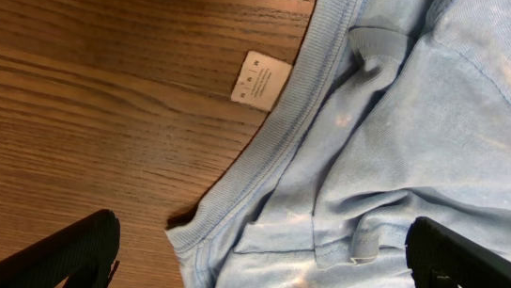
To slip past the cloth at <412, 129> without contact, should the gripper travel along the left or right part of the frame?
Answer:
left
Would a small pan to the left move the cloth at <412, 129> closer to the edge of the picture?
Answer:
yes
